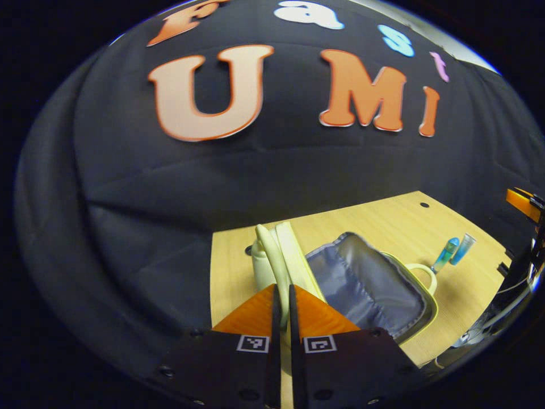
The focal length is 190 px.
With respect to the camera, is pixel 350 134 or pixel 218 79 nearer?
pixel 218 79

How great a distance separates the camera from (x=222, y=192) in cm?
60.5

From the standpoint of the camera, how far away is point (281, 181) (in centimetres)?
63.1

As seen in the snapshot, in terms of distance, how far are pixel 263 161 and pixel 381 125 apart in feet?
1.565

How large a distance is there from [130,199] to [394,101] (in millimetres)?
1058

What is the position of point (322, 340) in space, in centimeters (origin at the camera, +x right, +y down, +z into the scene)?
(2.2, 7.1, 5.9)

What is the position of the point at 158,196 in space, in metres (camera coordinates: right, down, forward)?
(-0.393, -0.032, 0.538)

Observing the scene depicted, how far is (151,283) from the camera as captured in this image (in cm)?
57.4

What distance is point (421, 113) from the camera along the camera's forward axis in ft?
1.719

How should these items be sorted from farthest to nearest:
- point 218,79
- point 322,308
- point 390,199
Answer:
point 390,199 > point 218,79 > point 322,308

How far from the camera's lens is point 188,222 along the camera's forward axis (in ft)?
2.084

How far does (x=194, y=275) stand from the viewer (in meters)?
0.710

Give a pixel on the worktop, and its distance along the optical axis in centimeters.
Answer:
(398, 218), 66.1 centimeters

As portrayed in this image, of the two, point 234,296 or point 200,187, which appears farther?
point 200,187

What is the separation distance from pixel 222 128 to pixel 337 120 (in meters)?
0.363

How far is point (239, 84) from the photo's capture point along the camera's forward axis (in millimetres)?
387

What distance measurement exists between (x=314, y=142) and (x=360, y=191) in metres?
0.362

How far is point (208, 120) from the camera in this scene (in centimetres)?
43.9
